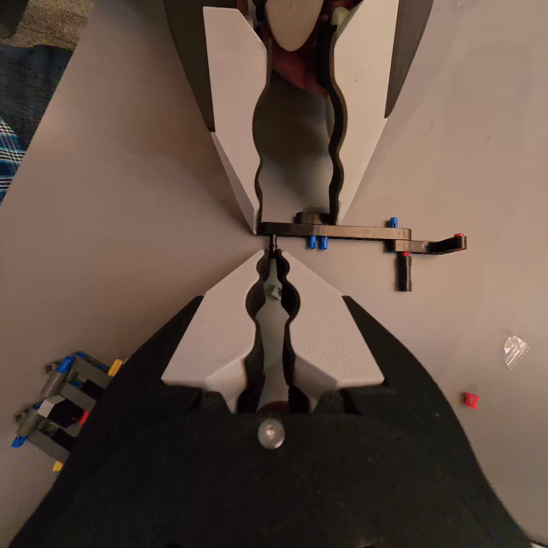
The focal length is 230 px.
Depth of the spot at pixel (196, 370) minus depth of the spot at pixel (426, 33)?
-4.4 in.
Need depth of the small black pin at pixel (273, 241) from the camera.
6.0 in.
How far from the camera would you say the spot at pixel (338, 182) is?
5.2 in.
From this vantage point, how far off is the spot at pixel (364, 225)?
6.4 in.
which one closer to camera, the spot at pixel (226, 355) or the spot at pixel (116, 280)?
The spot at pixel (226, 355).
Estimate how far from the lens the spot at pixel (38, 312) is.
6.0 in.
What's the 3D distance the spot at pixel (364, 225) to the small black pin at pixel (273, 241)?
2.6 in.
